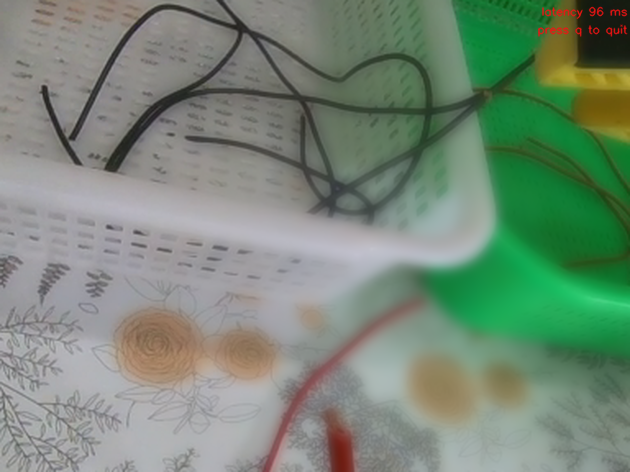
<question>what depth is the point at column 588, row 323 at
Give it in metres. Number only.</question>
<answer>0.329</answer>
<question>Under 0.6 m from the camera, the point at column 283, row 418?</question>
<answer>yes</answer>
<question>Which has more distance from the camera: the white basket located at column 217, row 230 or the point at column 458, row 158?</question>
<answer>point at column 458, row 158</answer>
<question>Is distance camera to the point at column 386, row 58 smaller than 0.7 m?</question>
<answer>yes</answer>
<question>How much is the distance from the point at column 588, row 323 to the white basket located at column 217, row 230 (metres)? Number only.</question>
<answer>0.215</answer>
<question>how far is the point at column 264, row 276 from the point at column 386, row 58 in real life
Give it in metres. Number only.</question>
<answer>0.154</answer>
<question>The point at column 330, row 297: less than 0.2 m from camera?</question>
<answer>no</answer>
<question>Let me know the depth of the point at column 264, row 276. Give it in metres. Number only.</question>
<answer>0.285</answer>
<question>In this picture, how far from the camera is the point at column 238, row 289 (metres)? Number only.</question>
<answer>0.310</answer>
